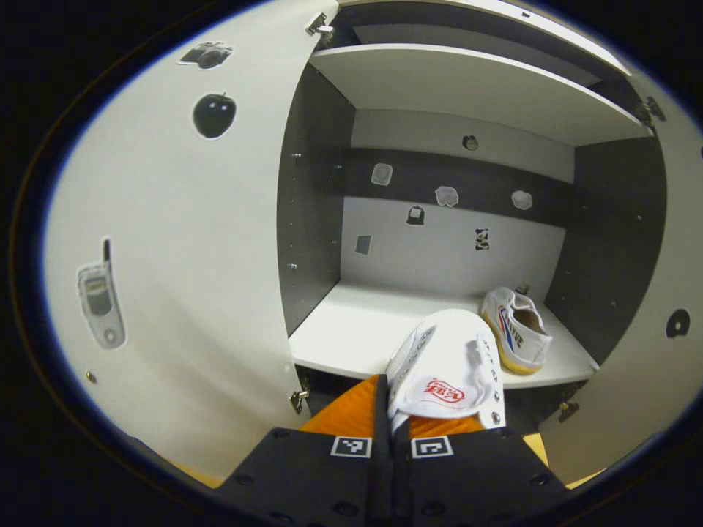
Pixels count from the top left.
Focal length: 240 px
Query: Pixel (255, 397) — depth, in metres?
Result: 0.203
Query: Measure how much further back pixel (492, 169) is relative to pixel (192, 290). Measure in metres.
Result: 0.230
Query: Tell me the distance between pixel (367, 205) and pixel (192, 290). Measure in metres.
Result: 0.387
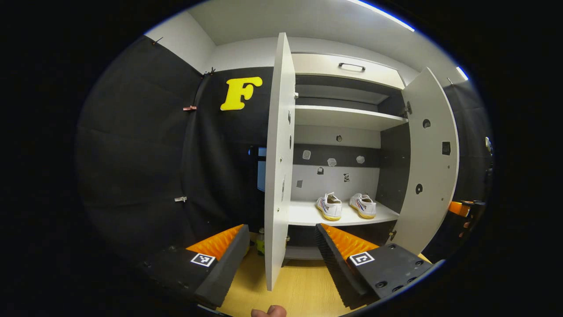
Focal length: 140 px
Query: Pixel (393, 212) — depth, in metres?
Result: 0.414
Query: Measure how much further back pixel (263, 75) is relative to pixel (162, 175). Measure in metres.
Result: 0.261
Query: Tell me the distance between pixel (263, 75) and pixel (393, 212). Measure in metres.
Result: 1.228
